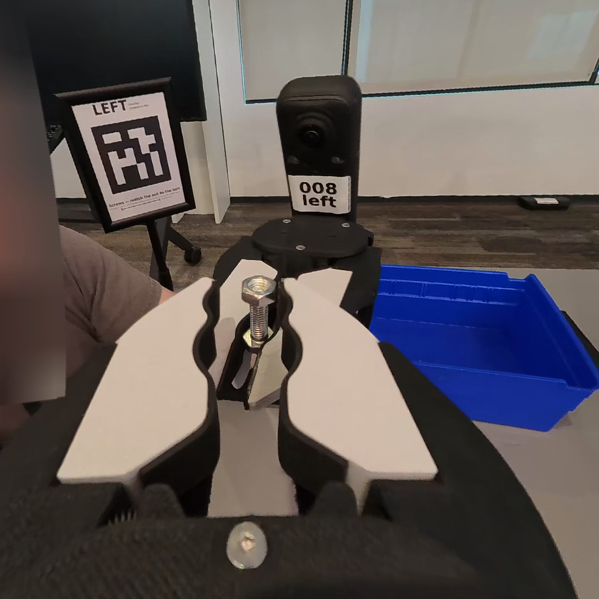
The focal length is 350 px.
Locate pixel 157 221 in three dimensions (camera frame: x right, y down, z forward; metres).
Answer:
(-0.697, -0.370, 1.610)

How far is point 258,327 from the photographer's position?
14.9 cm

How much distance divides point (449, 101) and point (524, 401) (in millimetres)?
2680

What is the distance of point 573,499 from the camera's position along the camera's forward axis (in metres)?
0.410

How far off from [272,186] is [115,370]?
9.818 ft

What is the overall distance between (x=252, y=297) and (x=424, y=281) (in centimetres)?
50.3

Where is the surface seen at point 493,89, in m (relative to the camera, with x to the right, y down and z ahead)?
(1.247, -1.384, 2.542)

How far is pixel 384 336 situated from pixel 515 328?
188 millimetres

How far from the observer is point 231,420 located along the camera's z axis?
1.522 ft

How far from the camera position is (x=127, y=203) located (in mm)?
831

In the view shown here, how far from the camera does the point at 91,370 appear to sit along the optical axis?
79 millimetres

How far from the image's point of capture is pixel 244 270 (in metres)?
0.198

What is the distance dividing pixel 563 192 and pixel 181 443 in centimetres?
350.6

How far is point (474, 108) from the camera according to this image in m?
2.583

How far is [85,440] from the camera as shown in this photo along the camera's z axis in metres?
0.064

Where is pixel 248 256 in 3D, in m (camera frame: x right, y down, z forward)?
(-0.033, -0.026, 0.211)

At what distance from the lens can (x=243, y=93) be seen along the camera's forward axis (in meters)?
2.524
